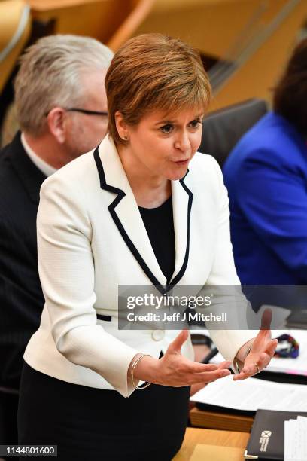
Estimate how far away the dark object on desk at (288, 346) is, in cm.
511.1
